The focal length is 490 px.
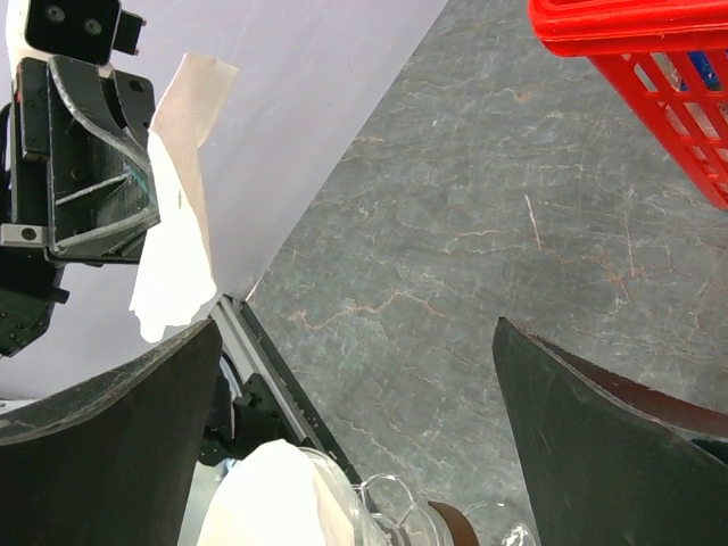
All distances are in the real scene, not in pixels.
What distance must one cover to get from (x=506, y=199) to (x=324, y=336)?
27.7 cm

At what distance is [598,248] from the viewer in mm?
425

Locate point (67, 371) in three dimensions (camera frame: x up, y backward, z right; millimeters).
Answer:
(-155, -762, -465)

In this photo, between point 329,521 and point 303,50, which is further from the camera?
point 303,50

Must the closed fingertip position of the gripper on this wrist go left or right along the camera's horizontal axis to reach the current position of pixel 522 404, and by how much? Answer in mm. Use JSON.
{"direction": "right", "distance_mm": 43}

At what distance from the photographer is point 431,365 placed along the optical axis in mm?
496

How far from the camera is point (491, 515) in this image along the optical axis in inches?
15.60

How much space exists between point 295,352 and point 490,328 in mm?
288

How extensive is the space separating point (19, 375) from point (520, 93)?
80.4 cm

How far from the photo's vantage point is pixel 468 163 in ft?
1.892

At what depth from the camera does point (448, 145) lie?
61.2 centimetres

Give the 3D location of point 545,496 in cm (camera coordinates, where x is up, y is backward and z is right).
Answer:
(-5.1, -11.1, 4.1)

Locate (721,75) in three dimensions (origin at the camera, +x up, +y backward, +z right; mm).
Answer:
(90, -223, 164)

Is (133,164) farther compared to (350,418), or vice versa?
(350,418)

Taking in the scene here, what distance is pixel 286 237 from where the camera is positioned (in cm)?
78.9

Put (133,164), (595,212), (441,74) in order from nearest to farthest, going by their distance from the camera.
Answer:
1. (133,164)
2. (595,212)
3. (441,74)

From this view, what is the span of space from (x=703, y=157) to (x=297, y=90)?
0.586m

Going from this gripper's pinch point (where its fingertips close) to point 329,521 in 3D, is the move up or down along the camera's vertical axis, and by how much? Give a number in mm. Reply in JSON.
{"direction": "down", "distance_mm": 95}

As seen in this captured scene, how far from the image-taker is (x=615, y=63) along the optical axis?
0.251 m

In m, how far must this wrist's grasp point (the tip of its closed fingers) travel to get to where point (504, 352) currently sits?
0.044

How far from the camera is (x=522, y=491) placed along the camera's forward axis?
15.25 inches

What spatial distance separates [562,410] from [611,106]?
464 mm

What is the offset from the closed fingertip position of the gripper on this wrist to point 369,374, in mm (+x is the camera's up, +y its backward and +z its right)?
(-96, -398, 8)

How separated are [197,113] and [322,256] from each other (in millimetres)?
517

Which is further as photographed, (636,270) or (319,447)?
(319,447)

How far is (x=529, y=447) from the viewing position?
12.0 cm

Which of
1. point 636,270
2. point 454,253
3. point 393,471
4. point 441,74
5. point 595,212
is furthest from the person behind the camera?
point 441,74
